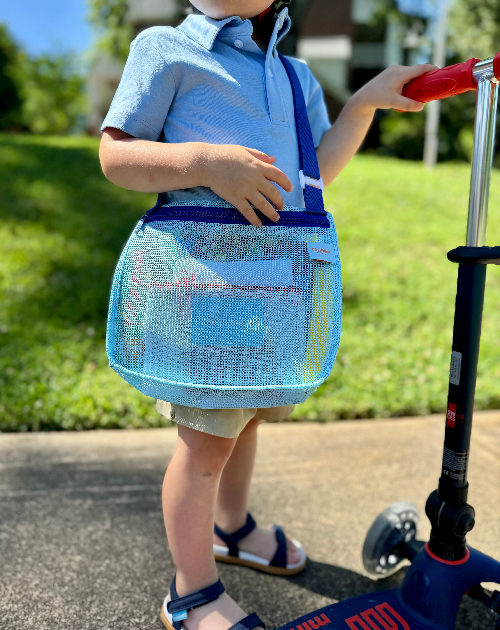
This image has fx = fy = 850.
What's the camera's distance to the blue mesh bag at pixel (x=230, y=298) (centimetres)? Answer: The camera is 97.8 cm from the blue mesh bag at pixel (x=230, y=298).
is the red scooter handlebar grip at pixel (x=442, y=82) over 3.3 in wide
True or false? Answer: False
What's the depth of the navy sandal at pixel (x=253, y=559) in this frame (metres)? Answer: It's 1.252 m away.
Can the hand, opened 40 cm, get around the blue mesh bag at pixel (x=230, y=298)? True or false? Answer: True
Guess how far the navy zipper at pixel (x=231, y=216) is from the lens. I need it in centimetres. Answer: I'd say 100.5 cm.
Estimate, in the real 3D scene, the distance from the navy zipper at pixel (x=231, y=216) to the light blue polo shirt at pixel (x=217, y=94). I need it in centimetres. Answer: My estimate is 15.3 cm.
